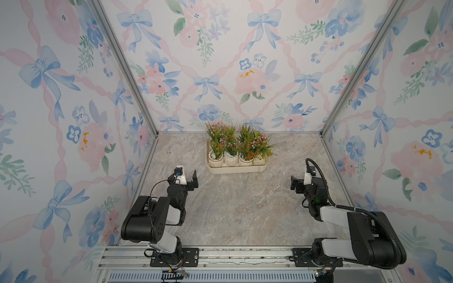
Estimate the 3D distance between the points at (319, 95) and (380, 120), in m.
0.346
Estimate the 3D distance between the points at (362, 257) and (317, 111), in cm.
89.8
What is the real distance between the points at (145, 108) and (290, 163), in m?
0.954
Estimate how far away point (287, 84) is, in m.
1.003
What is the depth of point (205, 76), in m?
0.964
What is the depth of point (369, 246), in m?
0.431
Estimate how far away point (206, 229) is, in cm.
83.4
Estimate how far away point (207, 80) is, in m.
0.984
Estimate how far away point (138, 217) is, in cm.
48.1
